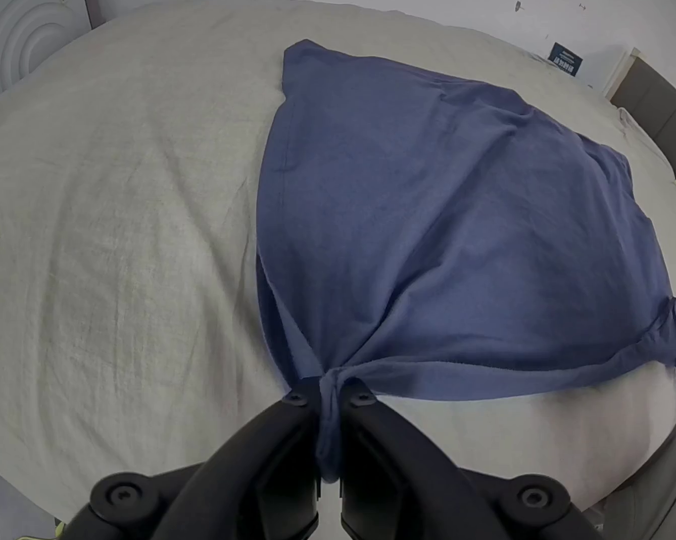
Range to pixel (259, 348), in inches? 6.4 in
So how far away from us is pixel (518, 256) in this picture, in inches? 8.4 in
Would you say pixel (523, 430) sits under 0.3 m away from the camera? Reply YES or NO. YES
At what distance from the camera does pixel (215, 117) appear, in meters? 0.249 m
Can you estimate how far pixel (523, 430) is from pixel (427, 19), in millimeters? 1065 mm
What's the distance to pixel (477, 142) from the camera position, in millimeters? 269 mm
